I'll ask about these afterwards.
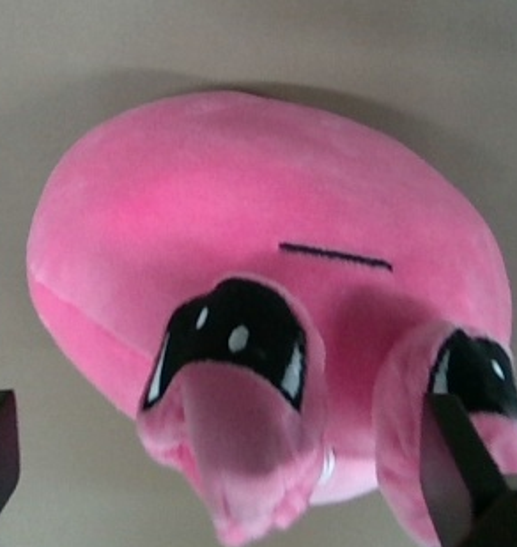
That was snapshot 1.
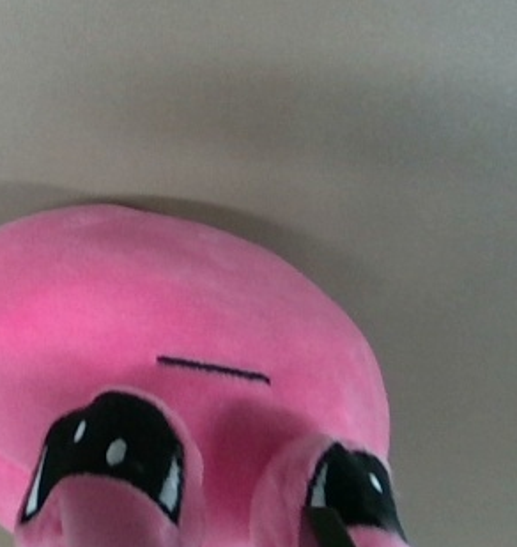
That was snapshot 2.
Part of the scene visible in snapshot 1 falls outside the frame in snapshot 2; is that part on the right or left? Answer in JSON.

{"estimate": "left"}

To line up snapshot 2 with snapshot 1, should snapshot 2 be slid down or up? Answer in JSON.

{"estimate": "up"}

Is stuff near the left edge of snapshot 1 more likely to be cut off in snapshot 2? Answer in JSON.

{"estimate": "yes"}

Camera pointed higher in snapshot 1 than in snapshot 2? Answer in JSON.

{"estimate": "no"}

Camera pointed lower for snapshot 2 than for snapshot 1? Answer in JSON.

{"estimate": "no"}

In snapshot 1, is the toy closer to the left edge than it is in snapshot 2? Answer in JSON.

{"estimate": "no"}

